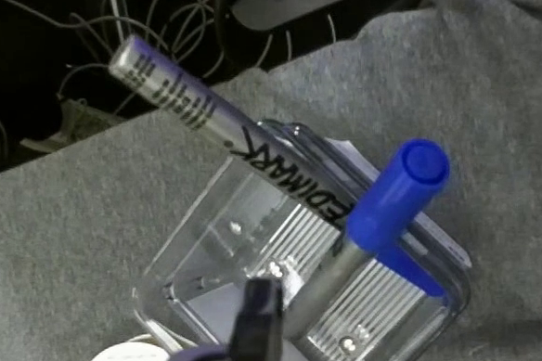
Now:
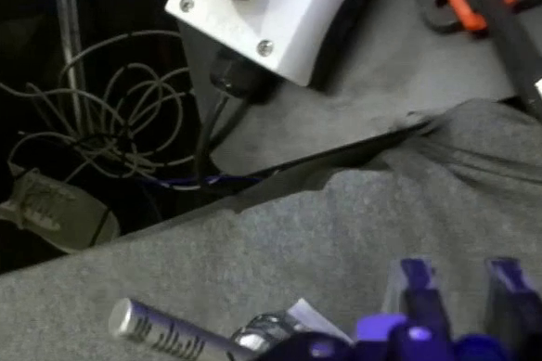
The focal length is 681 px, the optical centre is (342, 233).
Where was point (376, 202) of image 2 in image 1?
[417, 45]
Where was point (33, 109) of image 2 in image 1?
[79, 41]
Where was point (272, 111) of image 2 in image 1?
out of view
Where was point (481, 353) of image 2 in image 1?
on the gripper
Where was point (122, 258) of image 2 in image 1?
[144, 130]
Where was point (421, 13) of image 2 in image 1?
out of view
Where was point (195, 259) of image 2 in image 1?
hidden
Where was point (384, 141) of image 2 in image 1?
out of view
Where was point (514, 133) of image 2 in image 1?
out of view
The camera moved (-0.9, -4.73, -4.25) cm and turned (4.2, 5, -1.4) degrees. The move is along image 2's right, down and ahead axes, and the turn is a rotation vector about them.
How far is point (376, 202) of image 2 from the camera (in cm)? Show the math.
Match in image 1: (417, 45)
Lens distortion: small
Corrected for the turn = (417, 45) rotated by (-4.2, -5, 1.4) degrees = (360, 100)
Disparity in y = 100 - 202 = -102 px
Pixels from centre = 100 - 233 = -133 px
Depth = (focal length · move down - pixels from centre · move ahead) / disparity = (681 · (-4.73) - (-133) · (-4.25)) / (-102) = (-3221.13 - 565.25) / (-102) = -3786.38 / (-102) = 37.1 cm
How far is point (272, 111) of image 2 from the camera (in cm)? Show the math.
Match in image 1: out of view, so can't triangulate
Estimated depth ≈ 39.3 cm
